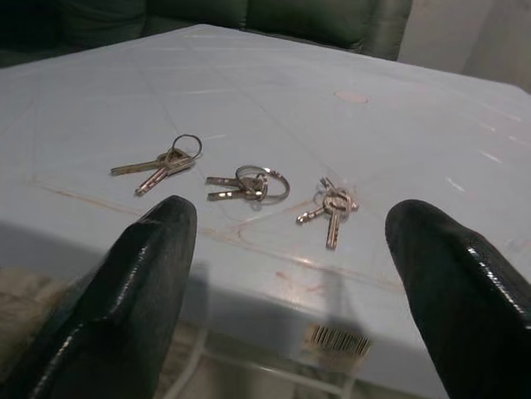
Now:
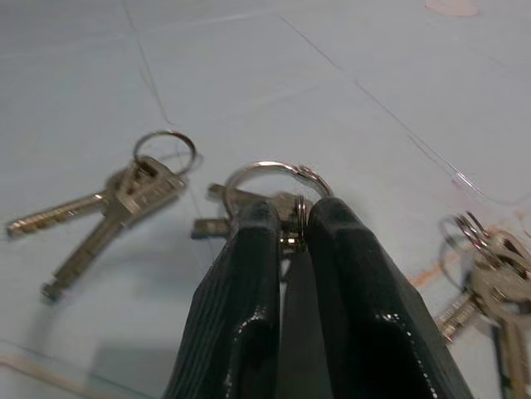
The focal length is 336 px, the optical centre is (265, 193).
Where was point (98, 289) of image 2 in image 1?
[159, 194]
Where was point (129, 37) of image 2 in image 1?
[152, 95]
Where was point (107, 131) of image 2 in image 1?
[150, 139]
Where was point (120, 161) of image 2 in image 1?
[160, 151]
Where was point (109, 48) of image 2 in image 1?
[141, 100]
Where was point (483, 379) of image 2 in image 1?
[321, 230]
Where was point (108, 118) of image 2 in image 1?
[149, 133]
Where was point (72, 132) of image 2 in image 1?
[131, 138]
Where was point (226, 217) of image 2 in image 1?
[216, 175]
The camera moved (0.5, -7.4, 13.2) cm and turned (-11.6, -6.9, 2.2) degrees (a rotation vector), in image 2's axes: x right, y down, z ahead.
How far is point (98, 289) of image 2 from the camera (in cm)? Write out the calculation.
Same point in image 1: (159, 194)
Lens distortion: small
Corrected for the turn = (159, 194) rotated by (11.6, 6.9, -2.2) degrees = (199, 129)
Parallax in y = 129 − 289 = -160 px
Pixels from centre = 129 − 193 = -64 px
Depth = (focal length × move down − pixels from centre × move ahead) ÷ parallax = (336 × (-7.4) − (-64) × 13.2) ÷ (-160) = (-2486.4 − (-844.8)) ÷ (-160) = -1641.6 ÷ (-160) = 10.3 cm
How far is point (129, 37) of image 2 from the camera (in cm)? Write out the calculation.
Same point in image 1: (152, 95)
Lens distortion: small
Corrected for the turn = (152, 95) rotated by (11.6, 6.9, -2.2) degrees = (183, 24)
Parallax in x = 183 − 129 = 54 px
Pixels from centre = 183 − 265 = -82 px
Depth = (focal length × move right − pixels from centre × move ahead) ÷ parallax = (336 × 0.5 − (-82) × 13.2) ÷ 54 = (168 − (-1082.4)) ÷ 54 = 1250.4 ÷ 54 = 23.2 cm
